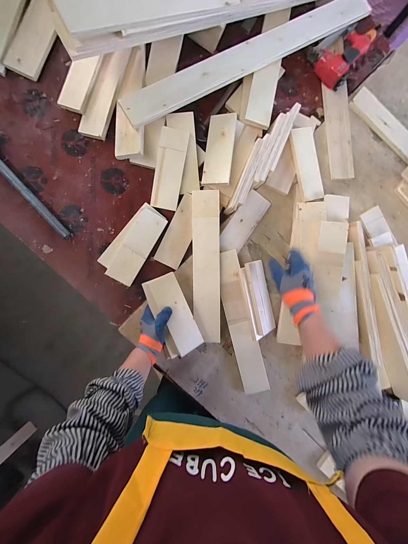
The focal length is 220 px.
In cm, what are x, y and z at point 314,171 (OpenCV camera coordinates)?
(31.3, -28.5, 61.2)

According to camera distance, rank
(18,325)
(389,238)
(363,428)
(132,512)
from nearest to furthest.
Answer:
1. (132,512)
2. (363,428)
3. (389,238)
4. (18,325)

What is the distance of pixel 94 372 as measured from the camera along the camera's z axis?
44.10 inches

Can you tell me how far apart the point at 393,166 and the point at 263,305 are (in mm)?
630

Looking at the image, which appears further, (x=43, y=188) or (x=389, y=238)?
(x=389, y=238)

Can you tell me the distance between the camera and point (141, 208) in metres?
0.57

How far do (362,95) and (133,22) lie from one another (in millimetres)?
679

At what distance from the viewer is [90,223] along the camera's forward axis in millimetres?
564

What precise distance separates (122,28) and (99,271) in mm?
507

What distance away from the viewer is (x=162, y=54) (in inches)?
21.30

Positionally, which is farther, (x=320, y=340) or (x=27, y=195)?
(x=27, y=195)

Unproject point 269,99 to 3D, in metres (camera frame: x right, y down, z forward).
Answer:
(0.178, -0.468, 0.586)

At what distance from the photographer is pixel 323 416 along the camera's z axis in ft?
1.19

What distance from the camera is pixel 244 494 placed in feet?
0.70

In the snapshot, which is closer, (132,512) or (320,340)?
(132,512)

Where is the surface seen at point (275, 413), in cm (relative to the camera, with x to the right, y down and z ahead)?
(21.4, 42.2, 64.5)

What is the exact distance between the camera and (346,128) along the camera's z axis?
0.66m

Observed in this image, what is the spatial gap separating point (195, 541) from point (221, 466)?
7.0 centimetres

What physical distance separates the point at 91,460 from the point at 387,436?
39.3 cm

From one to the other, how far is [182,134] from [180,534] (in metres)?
0.68

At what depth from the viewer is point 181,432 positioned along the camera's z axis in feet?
0.90

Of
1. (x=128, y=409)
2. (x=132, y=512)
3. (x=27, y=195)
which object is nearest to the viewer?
(x=132, y=512)

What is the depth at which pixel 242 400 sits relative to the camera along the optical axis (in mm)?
625
